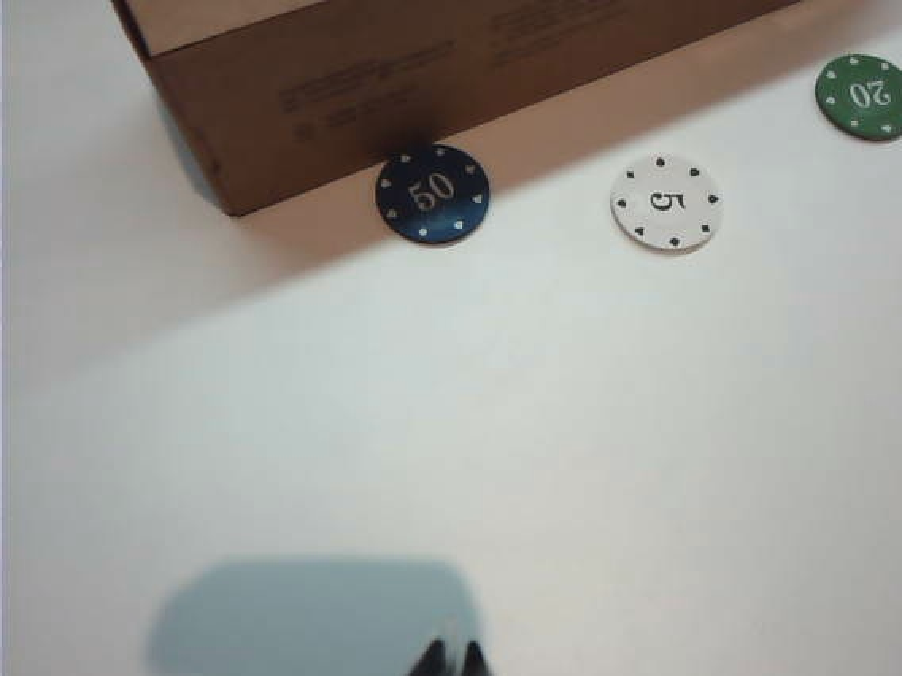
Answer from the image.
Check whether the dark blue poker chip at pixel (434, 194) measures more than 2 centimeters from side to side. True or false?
true
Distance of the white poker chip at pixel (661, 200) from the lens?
24.9 centimeters
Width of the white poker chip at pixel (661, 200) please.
3.8 centimeters
